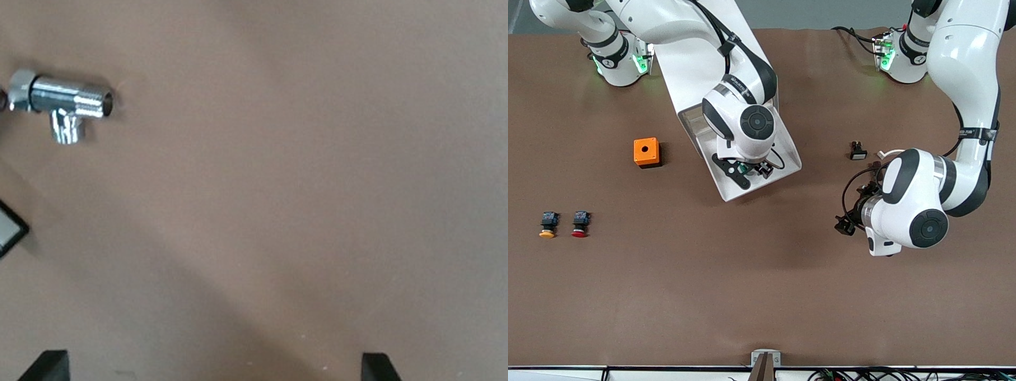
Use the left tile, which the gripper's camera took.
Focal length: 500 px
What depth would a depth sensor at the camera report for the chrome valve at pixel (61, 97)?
0.283 m, roughly.
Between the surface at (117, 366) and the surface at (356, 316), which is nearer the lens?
That's the surface at (356, 316).
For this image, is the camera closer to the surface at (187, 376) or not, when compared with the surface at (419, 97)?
no
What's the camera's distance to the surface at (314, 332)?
0.359 m, roughly.
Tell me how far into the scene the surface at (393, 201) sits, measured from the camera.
About 0.290 m from the camera.
